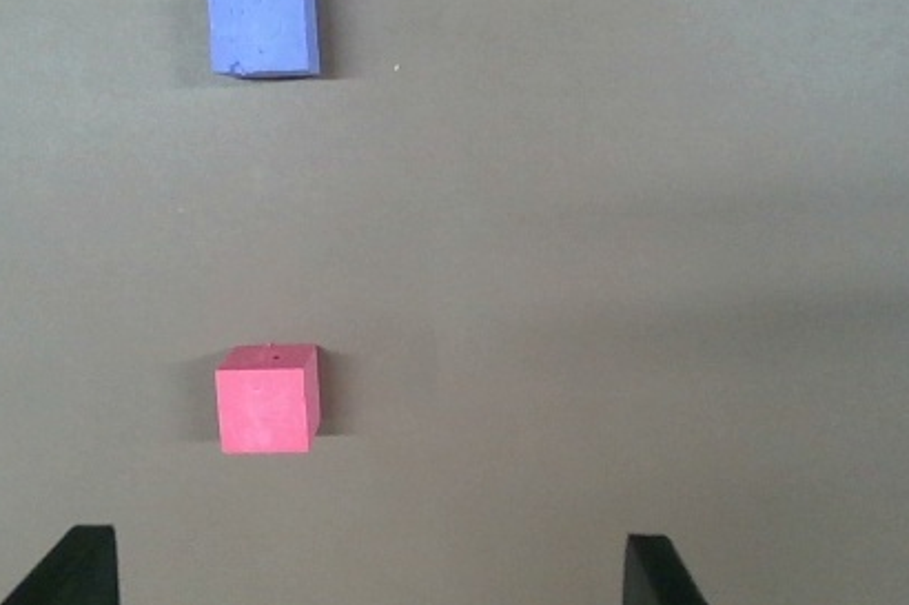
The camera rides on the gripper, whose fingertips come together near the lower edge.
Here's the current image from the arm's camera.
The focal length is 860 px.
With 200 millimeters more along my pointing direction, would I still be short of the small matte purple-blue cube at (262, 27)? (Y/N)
Y.

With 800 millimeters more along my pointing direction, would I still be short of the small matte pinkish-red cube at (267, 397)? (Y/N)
N.

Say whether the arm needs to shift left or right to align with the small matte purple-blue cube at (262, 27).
Left.

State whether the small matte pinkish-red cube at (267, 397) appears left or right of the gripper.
Left.

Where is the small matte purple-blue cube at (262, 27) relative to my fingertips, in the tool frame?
Left 92 millimeters, then up 172 millimeters, then forward 386 millimeters.

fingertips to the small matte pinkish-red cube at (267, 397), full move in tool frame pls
Left 97 millimeters, then down 67 millimeters, then forward 406 millimeters.

